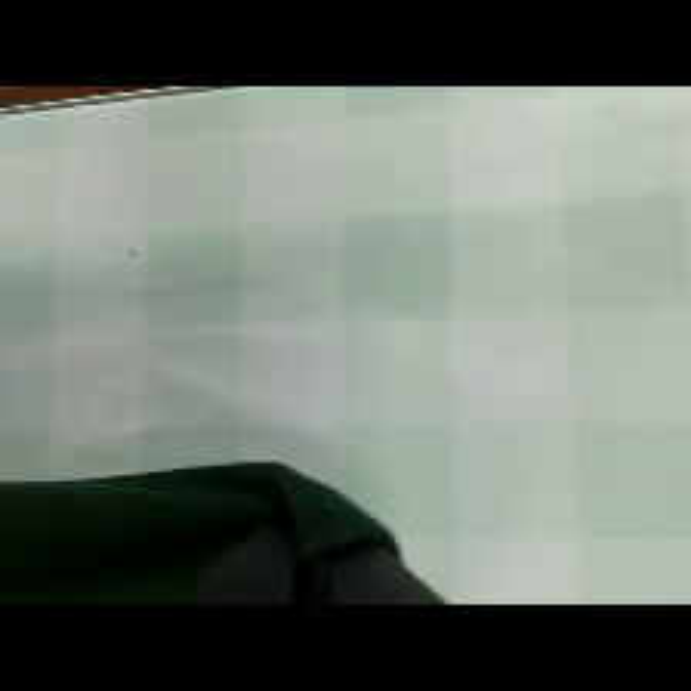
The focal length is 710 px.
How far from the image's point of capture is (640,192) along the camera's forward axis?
0.252 meters

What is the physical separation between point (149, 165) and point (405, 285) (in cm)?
11.9

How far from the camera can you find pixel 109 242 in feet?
0.948

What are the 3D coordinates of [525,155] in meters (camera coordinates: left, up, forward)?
(-0.083, 0.085, 0.261)

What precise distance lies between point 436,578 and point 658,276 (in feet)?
0.427

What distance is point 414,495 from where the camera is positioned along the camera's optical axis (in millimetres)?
251

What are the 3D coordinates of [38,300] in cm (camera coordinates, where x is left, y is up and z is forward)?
(10.7, 3.5, 29.1)

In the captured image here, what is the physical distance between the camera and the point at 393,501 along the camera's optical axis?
9.94 inches

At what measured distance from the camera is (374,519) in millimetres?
253

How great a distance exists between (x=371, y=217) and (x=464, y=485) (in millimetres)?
106

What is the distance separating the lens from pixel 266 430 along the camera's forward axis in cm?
26.5

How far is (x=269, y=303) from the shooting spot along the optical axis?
0.893ft

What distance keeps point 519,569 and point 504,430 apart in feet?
0.157

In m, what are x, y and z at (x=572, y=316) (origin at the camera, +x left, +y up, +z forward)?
(-0.096, 0.024, 0.250)

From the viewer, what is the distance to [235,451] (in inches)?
10.46

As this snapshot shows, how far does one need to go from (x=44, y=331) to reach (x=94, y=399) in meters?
0.037

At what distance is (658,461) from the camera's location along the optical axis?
23.9 cm

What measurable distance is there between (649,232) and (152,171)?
0.192m
